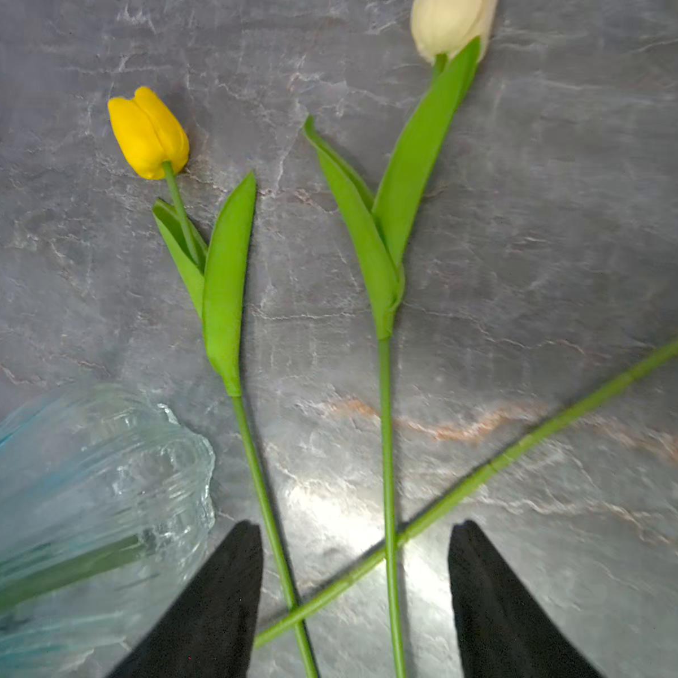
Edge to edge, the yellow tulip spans 3.2 cm.
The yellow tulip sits 20.0 cm from the camera.
